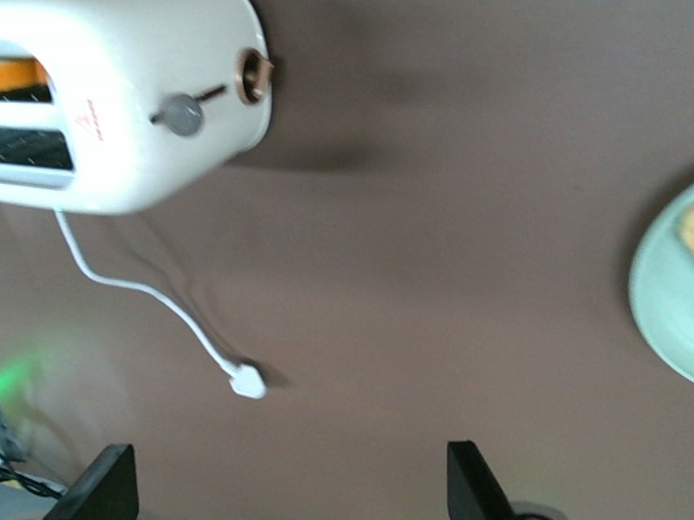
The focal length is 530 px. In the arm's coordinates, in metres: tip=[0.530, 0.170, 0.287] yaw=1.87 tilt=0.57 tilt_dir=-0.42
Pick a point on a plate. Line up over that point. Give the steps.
Plate: at (693, 320)
Spot straight below the gripper: (468, 139)
Gap right in the picture ≈ 0.171 m
Gap up in the picture ≈ -0.109 m
Picture right, in the arm's axes = (cos(yaw), sin(yaw)) = (cos(1.87), sin(1.87)) = (-0.295, 0.956)
Picture up, in the arm's axes = (-sin(yaw), cos(yaw)) = (-0.956, -0.295)
Move = gap right × picture right + gap up × picture up = 0.171 × (-0.295, 0.956) + (-0.109) × (-0.956, -0.295) = (0.054, 0.196) m
Goal = tip + move = (0.530, 0.170) + (0.054, 0.196) = (0.584, 0.366) m
Distance to move = √(0.054² + 0.196²) = 0.203 m
Already lined up (within 0.02 m)? 0.203 ≥ 0.02, so no
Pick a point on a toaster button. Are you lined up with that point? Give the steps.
Toaster button: at (180, 114)
Spot straight below the gripper: (468, 139)
Gap right in the picture ≈ -0.134 m
Gap up in the picture ≈ 0.047 m
Picture right, in the arm's axes = (cos(yaw), sin(yaw)) = (cos(1.87), sin(1.87)) = (-0.295, 0.956)
Picture up, in the arm's axes = (-sin(yaw), cos(yaw)) = (-0.956, -0.295)
Move = gap right × picture right + gap up × picture up = -0.134 × (-0.295, 0.956) + 0.047 × (-0.956, -0.295) = (-0.005, -0.142) m
Goal = tip + move = (0.530, 0.170) + (-0.005, -0.142) = (0.525, 0.028) m
Distance to move = √((-0.005)² + (-0.142)²) = 0.142 m
Lined up (within 0.02 m)? 0.142 ≥ 0.02, so no
